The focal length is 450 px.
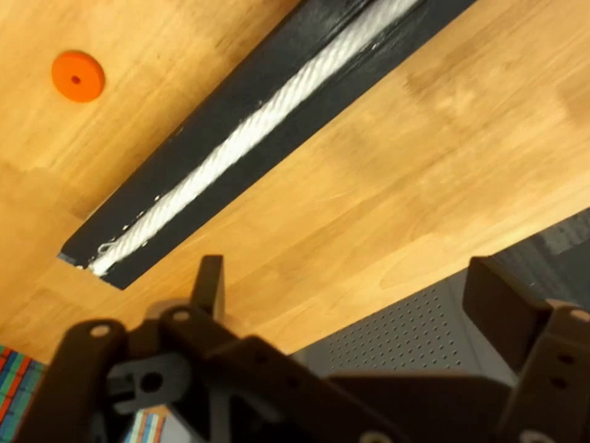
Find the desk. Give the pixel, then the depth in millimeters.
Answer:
(310, 270), 490 millimeters

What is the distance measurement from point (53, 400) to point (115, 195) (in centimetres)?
28.2

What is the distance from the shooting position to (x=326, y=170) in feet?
1.333

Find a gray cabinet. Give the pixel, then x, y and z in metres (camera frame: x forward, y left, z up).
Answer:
[397, 344], at (1.532, -0.339, -0.410)

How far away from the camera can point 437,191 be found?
0.428m

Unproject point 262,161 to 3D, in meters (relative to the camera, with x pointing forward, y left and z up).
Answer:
(0.328, 0.024, 0.044)

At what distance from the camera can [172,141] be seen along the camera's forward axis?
12.27 inches

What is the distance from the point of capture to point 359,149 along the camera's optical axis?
393mm

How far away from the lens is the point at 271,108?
0.989 feet

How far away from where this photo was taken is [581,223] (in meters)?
1.465

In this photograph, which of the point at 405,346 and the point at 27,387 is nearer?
the point at 27,387

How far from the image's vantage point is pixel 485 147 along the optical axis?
399 mm

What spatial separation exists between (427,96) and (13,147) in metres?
0.350

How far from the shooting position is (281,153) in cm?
32.4

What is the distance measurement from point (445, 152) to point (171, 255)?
28.6 cm

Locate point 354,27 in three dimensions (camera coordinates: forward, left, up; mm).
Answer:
(273, -35, 115)

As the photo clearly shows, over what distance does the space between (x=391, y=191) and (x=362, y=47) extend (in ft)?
0.561

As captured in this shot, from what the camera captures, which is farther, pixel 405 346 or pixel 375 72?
pixel 405 346

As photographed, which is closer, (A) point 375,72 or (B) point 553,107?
(A) point 375,72
